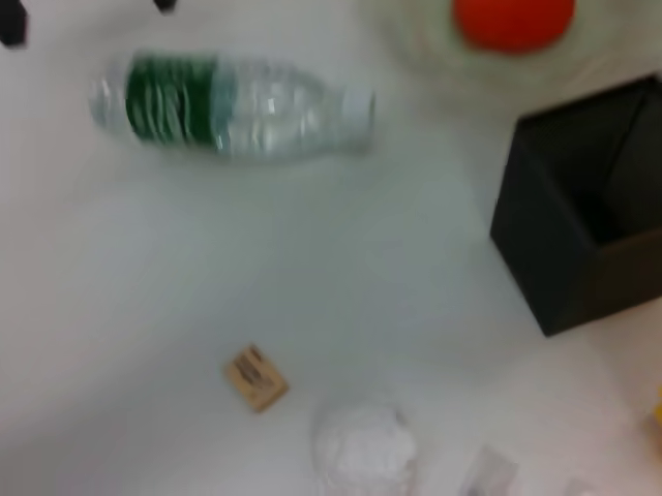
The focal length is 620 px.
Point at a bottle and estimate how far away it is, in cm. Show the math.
Location: (229, 103)
Edge pixels: (90, 94), (373, 122)
Span in the image = √((373 - 90)² + (122 - 94)²) = 284 px
Actual span ≈ 19.8 cm
Depth = focal length × actual span / span in the image = 620 × 19.8 / 284 = 43.2 cm
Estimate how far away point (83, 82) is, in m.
0.492
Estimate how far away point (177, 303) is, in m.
0.381
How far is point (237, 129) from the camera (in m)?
0.421
